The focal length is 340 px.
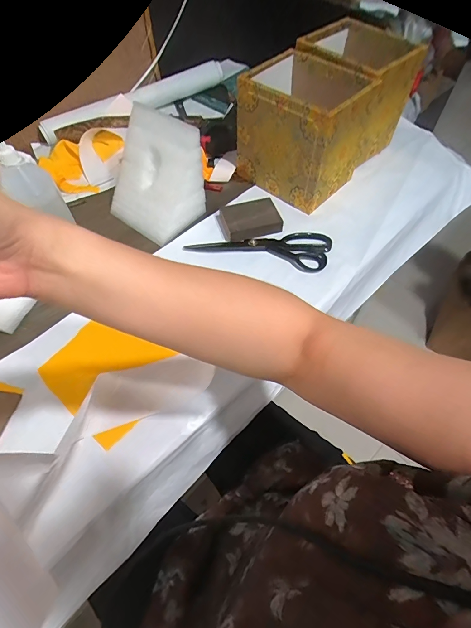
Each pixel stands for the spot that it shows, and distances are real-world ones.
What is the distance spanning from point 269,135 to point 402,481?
0.558m

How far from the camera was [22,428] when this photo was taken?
42.5 cm

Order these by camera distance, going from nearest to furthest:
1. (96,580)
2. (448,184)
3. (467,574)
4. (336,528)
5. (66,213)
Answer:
(467,574)
(336,528)
(96,580)
(66,213)
(448,184)

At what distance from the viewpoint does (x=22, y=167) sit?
0.489 meters

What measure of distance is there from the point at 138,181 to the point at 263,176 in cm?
23.6

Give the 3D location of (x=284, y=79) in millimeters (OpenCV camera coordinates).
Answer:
(92, -444, 654)

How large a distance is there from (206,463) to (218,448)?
2.6 cm

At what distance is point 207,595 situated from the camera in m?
0.403

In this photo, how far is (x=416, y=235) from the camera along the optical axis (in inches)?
26.93

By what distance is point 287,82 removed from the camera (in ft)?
2.142

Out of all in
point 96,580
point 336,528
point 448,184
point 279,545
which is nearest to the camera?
point 336,528

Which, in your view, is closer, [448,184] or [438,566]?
[438,566]

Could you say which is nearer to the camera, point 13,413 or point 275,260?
point 13,413

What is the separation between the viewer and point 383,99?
2.010 feet

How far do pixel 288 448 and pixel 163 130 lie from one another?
0.532 meters

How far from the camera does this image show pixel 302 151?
1.859 feet

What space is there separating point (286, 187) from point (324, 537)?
569 millimetres

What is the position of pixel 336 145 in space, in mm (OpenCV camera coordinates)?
(165, -276, 565)

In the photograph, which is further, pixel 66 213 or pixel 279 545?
pixel 66 213

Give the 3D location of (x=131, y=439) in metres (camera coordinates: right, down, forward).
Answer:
(-0.128, 0.155, 0.425)

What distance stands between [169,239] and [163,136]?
0.535ft

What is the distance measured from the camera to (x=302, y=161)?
0.580 m

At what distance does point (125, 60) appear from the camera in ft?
2.714
